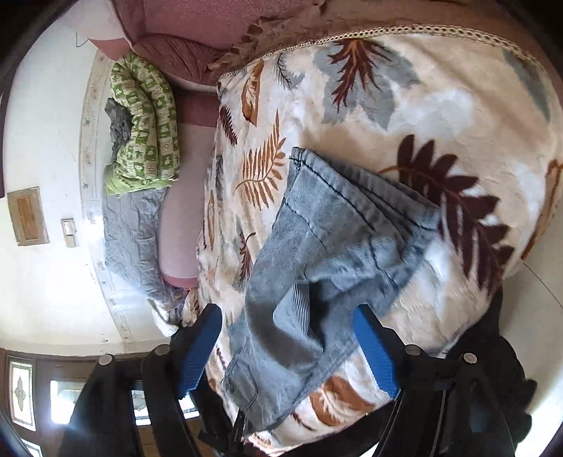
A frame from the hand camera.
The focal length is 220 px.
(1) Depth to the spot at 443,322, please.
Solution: 12.0 centimeters
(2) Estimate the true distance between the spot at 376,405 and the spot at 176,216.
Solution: 77.6 centimeters
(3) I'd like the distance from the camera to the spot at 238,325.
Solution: 41.5 centimeters
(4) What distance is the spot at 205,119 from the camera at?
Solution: 55.8 centimeters
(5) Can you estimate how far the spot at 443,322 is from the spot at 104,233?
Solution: 113.8 centimeters
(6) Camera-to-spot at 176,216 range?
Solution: 70.3 centimeters
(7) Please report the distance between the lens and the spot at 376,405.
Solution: 17.1 centimeters
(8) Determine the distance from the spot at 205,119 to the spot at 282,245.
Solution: 55.5 centimeters
